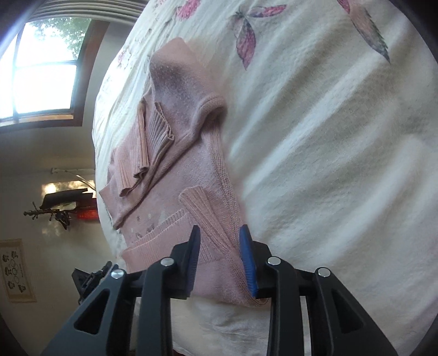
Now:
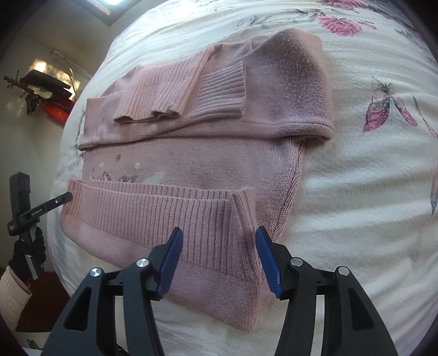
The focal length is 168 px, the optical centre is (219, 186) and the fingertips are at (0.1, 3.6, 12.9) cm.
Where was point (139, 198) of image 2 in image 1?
[160, 237]
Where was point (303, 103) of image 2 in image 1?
[192, 98]
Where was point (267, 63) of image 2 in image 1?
[164, 91]
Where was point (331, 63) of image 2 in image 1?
[198, 44]
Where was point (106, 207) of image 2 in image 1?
[147, 256]
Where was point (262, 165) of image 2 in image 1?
[200, 164]
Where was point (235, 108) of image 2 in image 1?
[166, 139]
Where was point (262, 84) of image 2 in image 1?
[170, 108]
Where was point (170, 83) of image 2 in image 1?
[133, 149]
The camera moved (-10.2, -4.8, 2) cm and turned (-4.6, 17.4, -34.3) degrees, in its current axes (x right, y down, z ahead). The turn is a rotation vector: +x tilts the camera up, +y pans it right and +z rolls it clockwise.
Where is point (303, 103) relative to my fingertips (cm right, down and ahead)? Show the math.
Match in image 1: (192, 98)
Lens distortion: too large to triangulate
Estimated depth ≈ 14.9 cm
Right of the camera ≈ 9.0 cm
Down from the camera ≈ -9.0 cm
Offset = (right, down, depth) - fingertips = (9.0, -9.0, 14.9) - (0.1, 3.6, 12.9) = (8.9, -12.6, 2.0) cm
Between the fingers? no
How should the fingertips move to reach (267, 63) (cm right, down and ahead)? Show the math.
Match in image 1: (164, 91)
Lens distortion: too large to triangulate
Estimated depth ≈ 16.7 cm
Right of the camera ≈ 6.1 cm
Down from the camera ≈ -15.6 cm
Offset = (right, down, depth) - fingertips = (6.1, -15.6, 16.7) - (0.1, 3.6, 12.9) = (6.0, -19.2, 3.8) cm
Between the fingers? no
